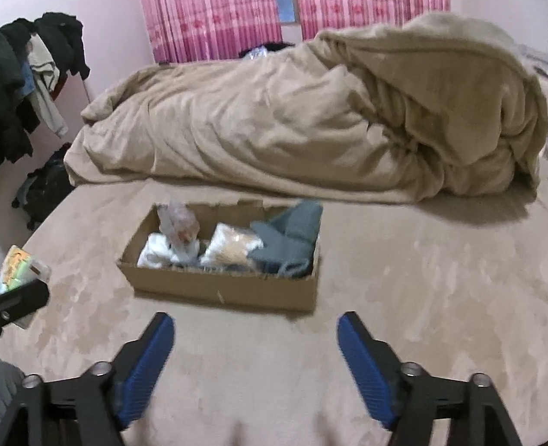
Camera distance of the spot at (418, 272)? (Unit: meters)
0.338 m, roughly.

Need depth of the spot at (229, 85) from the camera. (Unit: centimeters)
That's 58.5 cm.

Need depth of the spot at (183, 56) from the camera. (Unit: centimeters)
That's 230.8 cm.

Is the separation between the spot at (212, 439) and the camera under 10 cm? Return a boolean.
false

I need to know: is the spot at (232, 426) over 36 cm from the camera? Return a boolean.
false

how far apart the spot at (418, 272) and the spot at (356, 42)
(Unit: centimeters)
They're about 39.6 cm apart.

